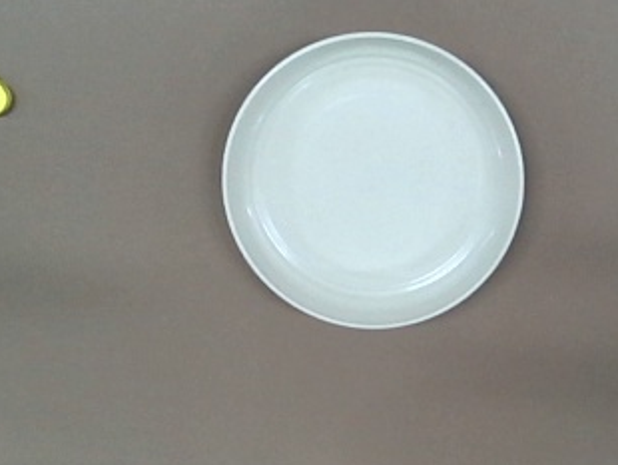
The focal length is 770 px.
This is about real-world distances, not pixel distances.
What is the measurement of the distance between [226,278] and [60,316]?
126mm

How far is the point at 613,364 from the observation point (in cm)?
54.3

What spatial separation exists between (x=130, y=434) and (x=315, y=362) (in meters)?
0.16

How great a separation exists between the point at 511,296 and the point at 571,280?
0.144 feet

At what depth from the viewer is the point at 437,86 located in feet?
1.64

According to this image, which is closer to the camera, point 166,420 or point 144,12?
point 144,12

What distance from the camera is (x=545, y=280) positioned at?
1.752 ft

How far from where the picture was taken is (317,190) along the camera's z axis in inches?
20.92

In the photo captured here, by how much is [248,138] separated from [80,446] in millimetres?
281

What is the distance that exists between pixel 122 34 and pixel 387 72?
17.5 centimetres

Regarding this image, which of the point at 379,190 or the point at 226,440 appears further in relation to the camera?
the point at 226,440

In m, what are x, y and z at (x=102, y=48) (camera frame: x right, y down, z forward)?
(-0.134, -0.120, 0.530)

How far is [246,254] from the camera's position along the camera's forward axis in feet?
1.74

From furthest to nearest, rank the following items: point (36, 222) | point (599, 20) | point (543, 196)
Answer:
point (36, 222)
point (543, 196)
point (599, 20)

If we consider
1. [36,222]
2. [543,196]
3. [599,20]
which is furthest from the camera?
[36,222]

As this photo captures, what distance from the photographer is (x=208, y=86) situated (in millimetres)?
529

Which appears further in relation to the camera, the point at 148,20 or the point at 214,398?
the point at 214,398

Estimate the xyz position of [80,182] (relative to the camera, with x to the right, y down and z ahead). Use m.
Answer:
(-0.156, -0.034, 0.557)

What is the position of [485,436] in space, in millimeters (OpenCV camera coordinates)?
(134, 155, 571)

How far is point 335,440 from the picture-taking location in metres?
0.59

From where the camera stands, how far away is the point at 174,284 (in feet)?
1.87

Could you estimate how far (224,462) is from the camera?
1.977ft

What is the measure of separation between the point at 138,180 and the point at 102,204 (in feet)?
0.10
